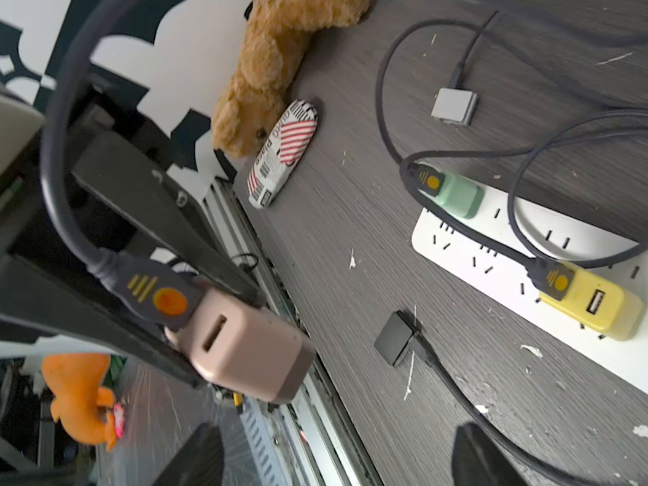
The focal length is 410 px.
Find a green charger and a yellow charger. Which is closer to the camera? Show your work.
Green charger: pixel (454, 190), depth ≈ 30.5 cm
Yellow charger: pixel (593, 300), depth ≈ 22.1 cm
Comparison: 22.1 < 30.5
Closer to the camera: yellow charger
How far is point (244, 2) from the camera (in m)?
0.640
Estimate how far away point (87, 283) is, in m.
0.149
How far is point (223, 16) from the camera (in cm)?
63.6
